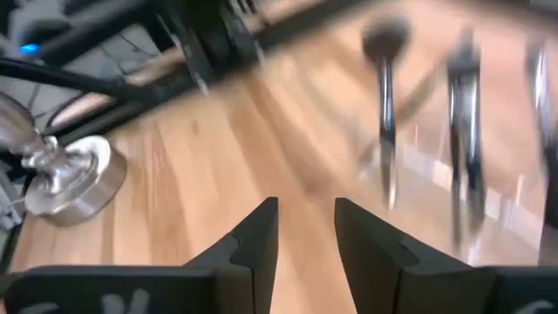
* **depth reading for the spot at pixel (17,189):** 41.0 cm
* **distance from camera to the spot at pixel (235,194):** 31.7 cm
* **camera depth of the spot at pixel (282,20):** 49.6 cm
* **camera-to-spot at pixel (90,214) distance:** 36.1 cm
